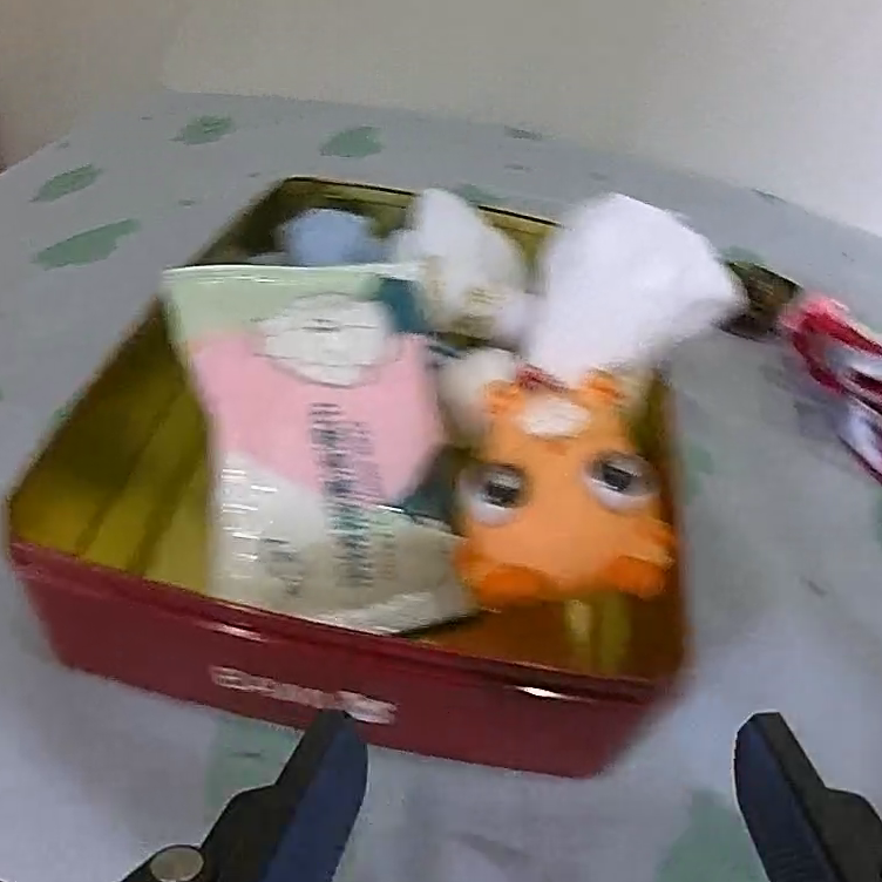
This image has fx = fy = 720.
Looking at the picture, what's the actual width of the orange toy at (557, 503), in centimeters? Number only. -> 5
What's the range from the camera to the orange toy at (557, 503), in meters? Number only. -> 0.18
